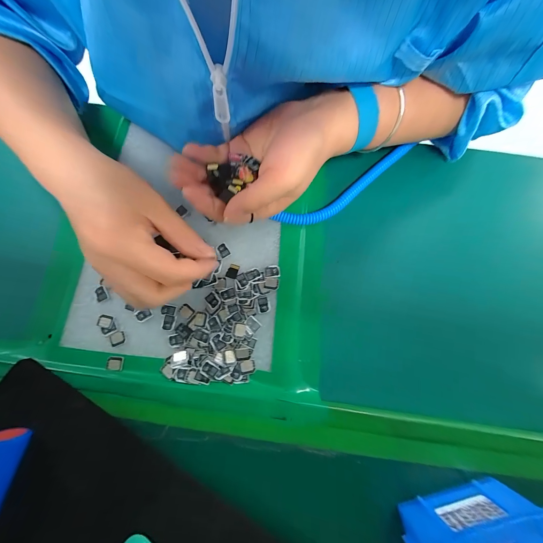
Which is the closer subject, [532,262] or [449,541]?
[449,541]

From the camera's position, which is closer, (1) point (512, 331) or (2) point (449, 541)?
(2) point (449, 541)

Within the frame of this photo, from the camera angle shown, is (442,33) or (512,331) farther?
(512,331)

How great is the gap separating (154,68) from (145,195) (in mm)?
83

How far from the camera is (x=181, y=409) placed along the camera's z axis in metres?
0.212

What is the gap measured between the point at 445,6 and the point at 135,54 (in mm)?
196

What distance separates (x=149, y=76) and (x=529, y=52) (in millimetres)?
262

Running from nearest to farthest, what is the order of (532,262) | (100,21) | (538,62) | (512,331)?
(100,21) → (538,62) → (512,331) → (532,262)

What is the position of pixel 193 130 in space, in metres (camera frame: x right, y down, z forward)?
(-0.064, -0.115, 0.199)

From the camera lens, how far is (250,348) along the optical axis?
228 mm

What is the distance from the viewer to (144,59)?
0.161 metres

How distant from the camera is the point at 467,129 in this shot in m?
0.223

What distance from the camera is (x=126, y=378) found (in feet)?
0.727

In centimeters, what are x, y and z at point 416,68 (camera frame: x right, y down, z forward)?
(10.6, -14.8, 17.8)

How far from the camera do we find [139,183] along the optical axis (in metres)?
0.178

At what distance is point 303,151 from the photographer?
0.584 ft

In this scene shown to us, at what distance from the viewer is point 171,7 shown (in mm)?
131

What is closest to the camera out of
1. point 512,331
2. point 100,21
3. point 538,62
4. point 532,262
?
point 100,21

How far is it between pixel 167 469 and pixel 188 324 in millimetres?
120

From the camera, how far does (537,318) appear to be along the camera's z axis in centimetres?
71.3

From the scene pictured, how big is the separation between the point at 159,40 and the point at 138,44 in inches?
0.65

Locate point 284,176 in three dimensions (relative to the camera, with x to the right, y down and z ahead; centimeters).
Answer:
(1.0, -7.0, 18.0)

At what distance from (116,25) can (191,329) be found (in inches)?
8.74
